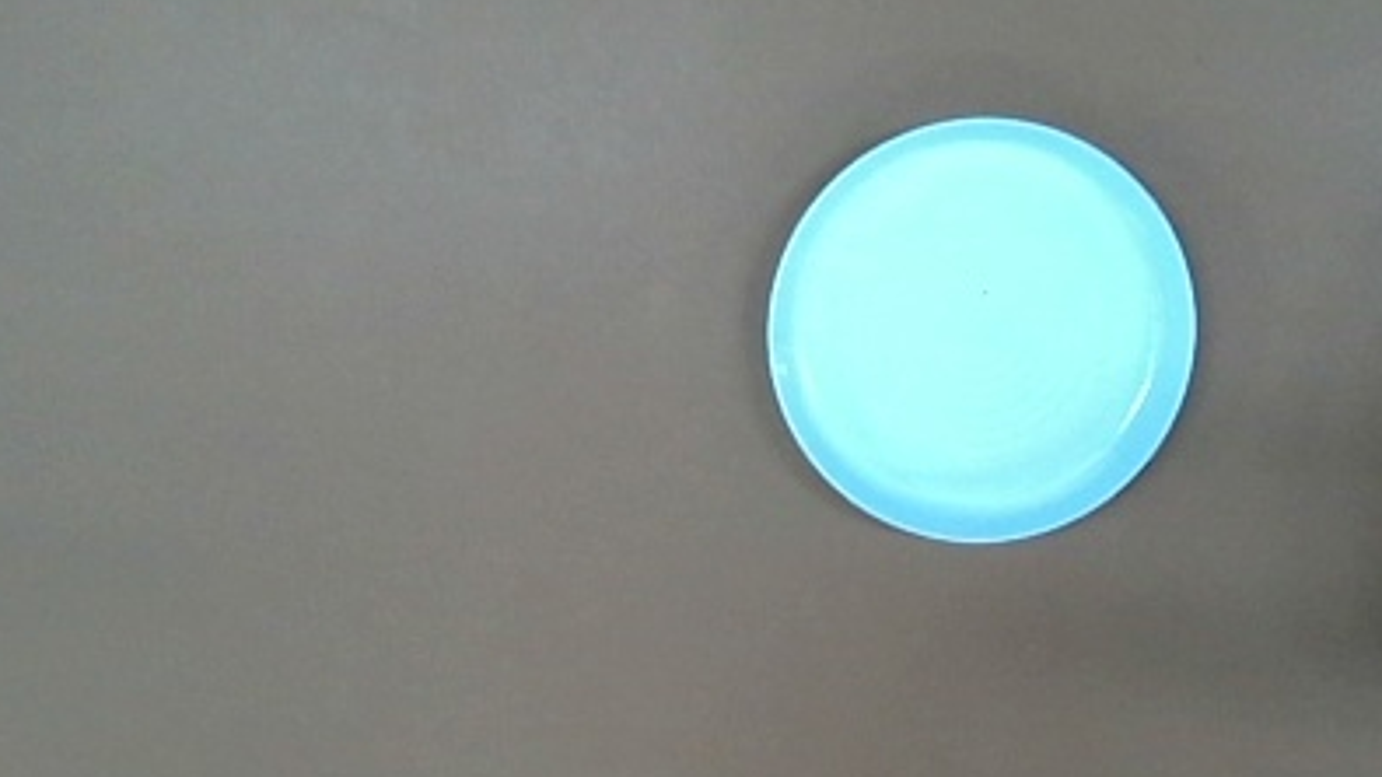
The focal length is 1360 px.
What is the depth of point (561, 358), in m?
0.627
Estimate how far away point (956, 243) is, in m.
0.599
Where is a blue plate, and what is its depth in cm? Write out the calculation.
Position in the image: (981, 320)
Opposite edges: (767, 330), (1194, 330)
Size in pixels = 1194 − 767 = 427 px
Real size ≈ 18.6 cm
Depth = focal length × real size / size in pixels = 1360 × 18.6 / 427 = 59.2 cm
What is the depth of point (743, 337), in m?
0.619
